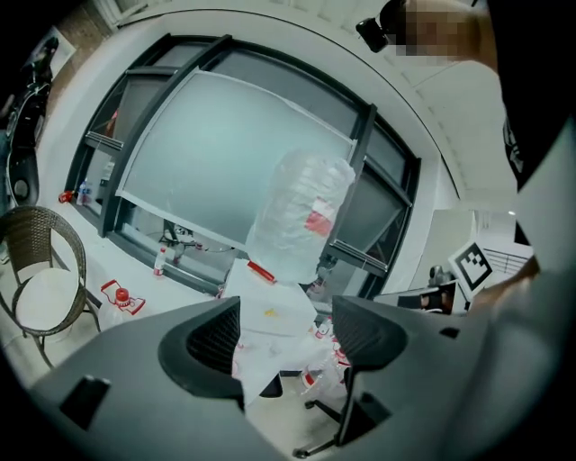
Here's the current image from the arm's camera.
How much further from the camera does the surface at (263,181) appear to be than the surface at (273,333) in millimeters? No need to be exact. 579 millimetres
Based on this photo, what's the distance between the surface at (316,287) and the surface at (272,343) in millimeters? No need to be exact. 1182 millimetres
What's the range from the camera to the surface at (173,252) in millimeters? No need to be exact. 1046 millimetres
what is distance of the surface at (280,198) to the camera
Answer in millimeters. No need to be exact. 402 millimetres
